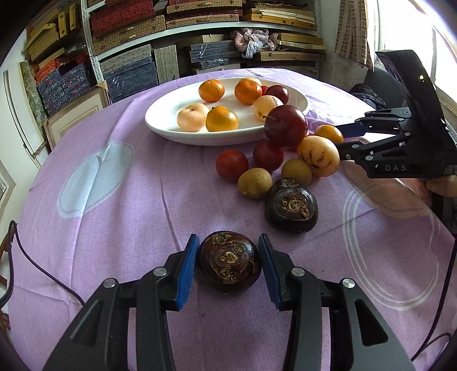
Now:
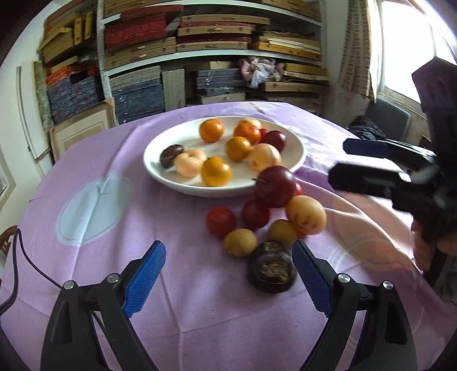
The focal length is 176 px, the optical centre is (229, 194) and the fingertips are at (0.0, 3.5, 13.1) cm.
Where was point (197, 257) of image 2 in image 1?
[208, 204]
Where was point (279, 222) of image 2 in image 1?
[293, 161]
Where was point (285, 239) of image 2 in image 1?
[300, 178]
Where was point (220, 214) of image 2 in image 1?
[230, 156]
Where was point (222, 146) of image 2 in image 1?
[224, 103]
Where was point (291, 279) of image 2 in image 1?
[312, 215]
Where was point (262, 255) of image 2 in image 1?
[280, 191]
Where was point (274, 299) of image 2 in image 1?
[295, 242]
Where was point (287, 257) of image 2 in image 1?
[306, 194]
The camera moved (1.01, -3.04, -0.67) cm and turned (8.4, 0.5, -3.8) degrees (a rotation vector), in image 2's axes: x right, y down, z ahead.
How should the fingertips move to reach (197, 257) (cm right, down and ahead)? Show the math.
In image 1: (208, 204)
Lens distortion: too large to triangulate
Depth ≈ 15.9 cm
Right of the camera ≈ -3.1 cm
Down from the camera ≈ 6.0 cm
Offset = (right, down, depth) - fingertips = (-3.1, 6.0, 15.9) - (0.0, 3.5, 13.1) = (-3.1, 2.5, 2.8) cm
Would the fingertips close on that exact spot? no
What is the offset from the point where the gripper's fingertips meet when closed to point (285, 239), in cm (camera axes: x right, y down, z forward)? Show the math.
In image 1: (300, 178)
Lens distortion: too large to triangulate
Depth ≈ 15.3 cm
Right of the camera ≈ 5.1 cm
Down from the camera ≈ 4.1 cm
Offset = (right, down, depth) - fingertips = (5.1, 4.1, 15.3) - (0.0, 3.5, 13.1) = (5.1, 0.6, 2.2) cm
Would the fingertips close on that exact spot? no
